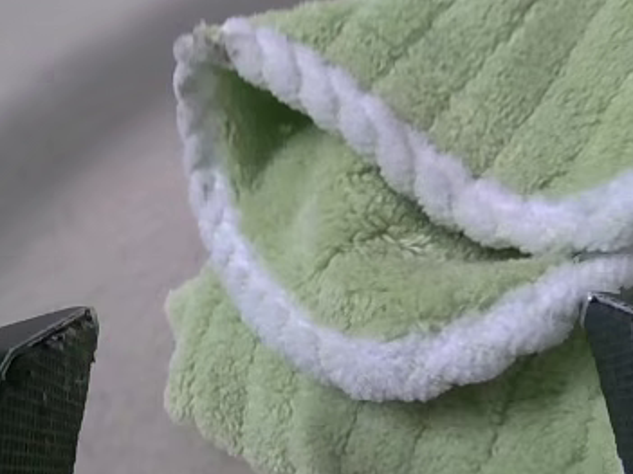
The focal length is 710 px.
(1) I'd like the distance from the camera to the point at <17, 395>. [centimetres] Roughly is fine.
Solution: 7
(2) Distance from the towel at <502, 231> to the point at <247, 368> (centimetres)? Roughly is fine.
Solution: 6
(3) The towel at <502, 231> and the point at <56, 438>: which is further from the camera?
Solution: towel at <502, 231>
(4) Find the depth of the point at <247, 368>. [centimetres] Roughly is fine.
Solution: 14
